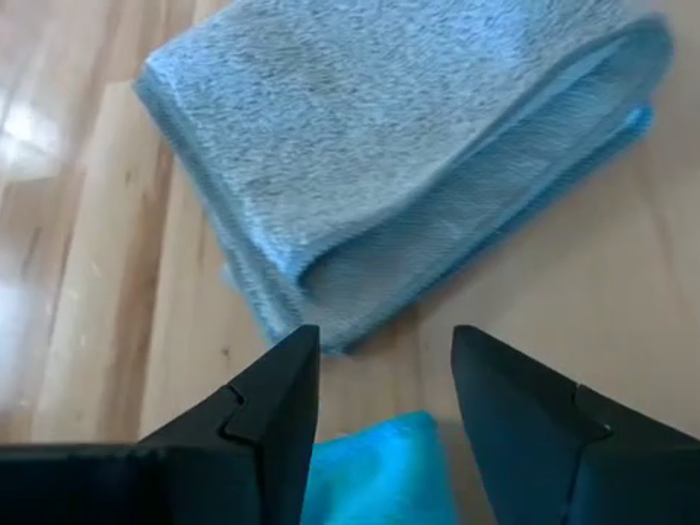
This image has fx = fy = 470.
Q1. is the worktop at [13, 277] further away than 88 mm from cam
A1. yep

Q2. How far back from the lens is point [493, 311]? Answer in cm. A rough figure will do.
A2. approx. 15 cm

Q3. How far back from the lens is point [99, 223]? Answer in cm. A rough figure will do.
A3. approx. 20 cm

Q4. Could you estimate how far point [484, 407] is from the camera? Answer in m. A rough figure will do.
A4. approx. 0.09 m

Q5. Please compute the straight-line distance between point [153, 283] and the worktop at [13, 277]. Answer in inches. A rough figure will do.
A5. approx. 3 in

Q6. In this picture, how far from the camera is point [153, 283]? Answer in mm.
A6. approx. 180 mm

